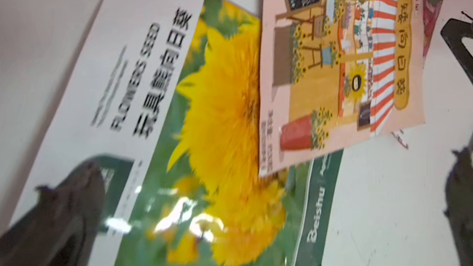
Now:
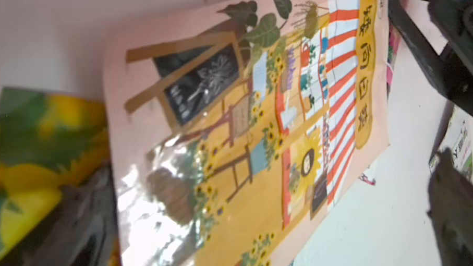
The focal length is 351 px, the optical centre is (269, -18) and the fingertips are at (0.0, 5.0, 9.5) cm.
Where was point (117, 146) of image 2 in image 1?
[265, 3]
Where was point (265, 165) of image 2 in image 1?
[330, 63]
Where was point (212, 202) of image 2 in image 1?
[301, 62]
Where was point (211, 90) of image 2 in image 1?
[305, 0]
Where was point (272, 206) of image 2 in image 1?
[332, 94]
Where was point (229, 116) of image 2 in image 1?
[312, 21]
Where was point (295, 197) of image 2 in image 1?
[347, 101]
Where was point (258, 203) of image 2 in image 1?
[324, 84]
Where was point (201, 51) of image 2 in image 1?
out of view
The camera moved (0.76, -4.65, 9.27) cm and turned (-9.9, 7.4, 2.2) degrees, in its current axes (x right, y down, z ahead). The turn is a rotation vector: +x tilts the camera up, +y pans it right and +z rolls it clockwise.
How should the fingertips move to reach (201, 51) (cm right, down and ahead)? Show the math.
Same point in image 1: out of view, so can't triangulate
Estimated depth ≈ 10.5 cm
Right of the camera = (x - centre x) × depth / focal length = (201 - 269) × 10.5 / 351 = -2.0 cm
Down from the camera = (y - centre y) × depth / focal length = (51 - (-18)) × 10.5 / 351 = 2.1 cm
From the fingertips = (right, down, depth) - fingertips = (-2.0, 2.1, 10.5) - (0.0, 5.0, 9.5) = (-2.0, -2.9, 1.0) cm
Between the fingers? no
